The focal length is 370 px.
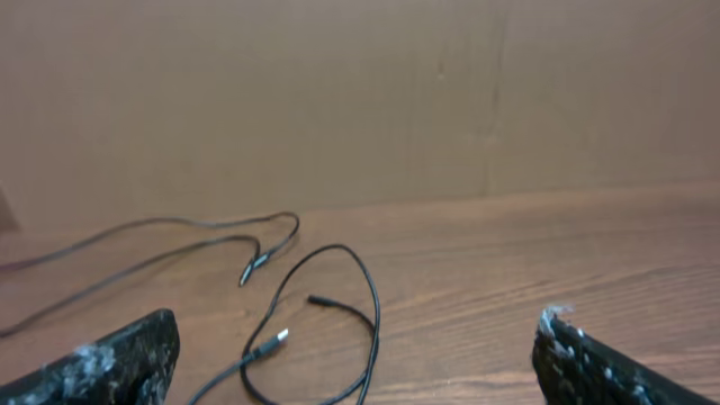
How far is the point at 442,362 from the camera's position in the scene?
1.140 feet

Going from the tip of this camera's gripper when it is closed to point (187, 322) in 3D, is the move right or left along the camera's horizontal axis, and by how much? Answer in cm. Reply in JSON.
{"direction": "left", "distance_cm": 19.3}

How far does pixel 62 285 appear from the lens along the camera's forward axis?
0.47 m

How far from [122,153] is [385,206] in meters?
0.44

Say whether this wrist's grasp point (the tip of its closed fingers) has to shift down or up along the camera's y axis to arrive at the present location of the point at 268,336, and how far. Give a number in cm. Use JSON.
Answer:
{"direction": "down", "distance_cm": 10.7}

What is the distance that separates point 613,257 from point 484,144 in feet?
0.88

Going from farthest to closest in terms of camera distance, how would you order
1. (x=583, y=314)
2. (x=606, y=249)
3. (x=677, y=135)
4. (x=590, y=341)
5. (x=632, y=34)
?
(x=677, y=135) → (x=632, y=34) → (x=606, y=249) → (x=583, y=314) → (x=590, y=341)

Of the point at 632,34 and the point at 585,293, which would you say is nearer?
the point at 585,293

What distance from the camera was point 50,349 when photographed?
0.38m

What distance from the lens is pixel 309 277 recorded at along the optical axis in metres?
0.47

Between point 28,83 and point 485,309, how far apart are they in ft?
2.30

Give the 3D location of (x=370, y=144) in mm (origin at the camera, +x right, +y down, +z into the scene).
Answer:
(16, -100, 623)

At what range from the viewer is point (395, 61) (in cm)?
57.2

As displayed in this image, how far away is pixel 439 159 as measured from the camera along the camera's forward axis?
649mm

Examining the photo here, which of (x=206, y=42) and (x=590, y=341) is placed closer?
(x=590, y=341)

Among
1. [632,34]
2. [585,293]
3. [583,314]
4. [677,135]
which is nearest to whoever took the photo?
[583,314]

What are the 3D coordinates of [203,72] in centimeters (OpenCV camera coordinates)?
(-23.7, -19.7, 54.6)

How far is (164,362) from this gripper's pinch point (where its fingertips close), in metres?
0.05

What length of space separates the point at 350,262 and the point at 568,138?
0.47m

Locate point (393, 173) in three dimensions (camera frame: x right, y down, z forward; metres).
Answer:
(0.057, -0.053, 0.650)

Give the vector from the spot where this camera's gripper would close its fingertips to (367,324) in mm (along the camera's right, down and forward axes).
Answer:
(8, 97, 301)

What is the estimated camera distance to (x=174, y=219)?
2.077ft

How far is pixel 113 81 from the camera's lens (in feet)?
1.76

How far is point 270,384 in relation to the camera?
331 mm

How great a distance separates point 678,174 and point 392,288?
0.68 meters

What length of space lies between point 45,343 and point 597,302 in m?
0.61
